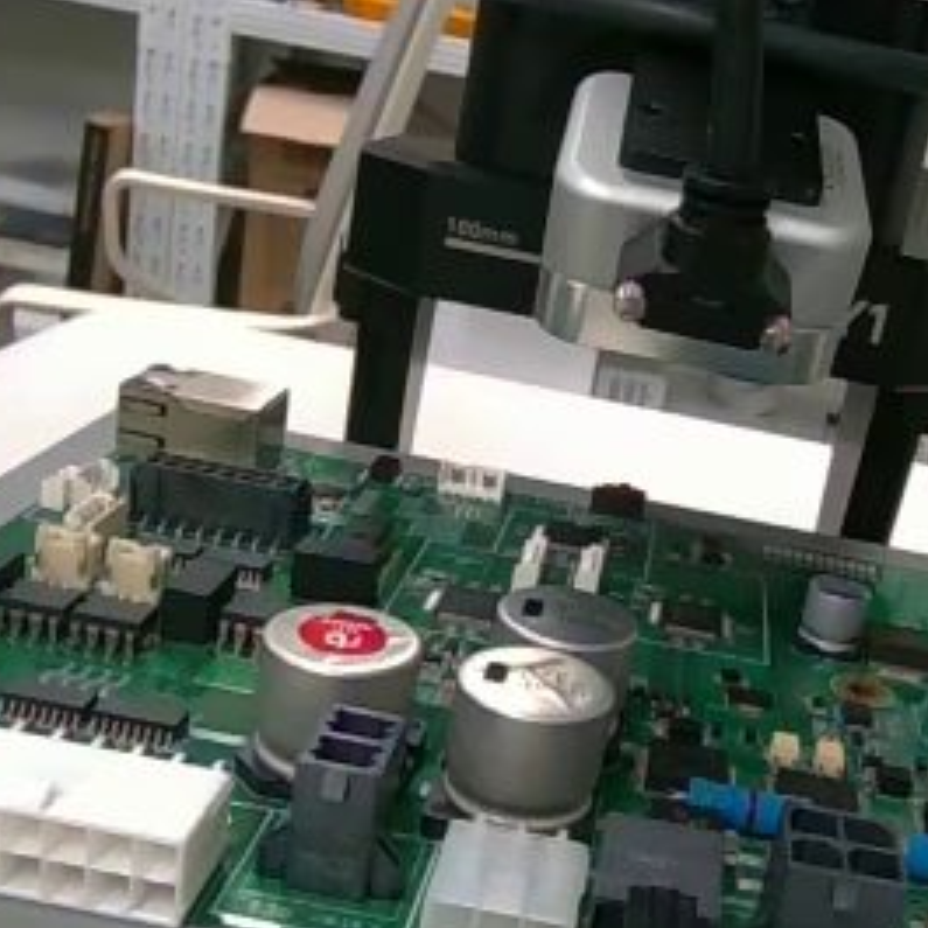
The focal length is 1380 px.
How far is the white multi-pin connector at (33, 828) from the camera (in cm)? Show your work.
Real size ≈ 1.6 cm
Edge pixels: (21, 897), (51, 739)
Size in pixels = sqrt((51 - 21)^2 + (897 - 739)^2) = 161 px
Distance from the camera = focal length * real size / size in pixels = 1380 * 1.6 / 161 = 13.7 cm
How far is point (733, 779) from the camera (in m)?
0.18
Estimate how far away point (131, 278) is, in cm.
246.5
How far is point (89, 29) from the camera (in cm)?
266.3
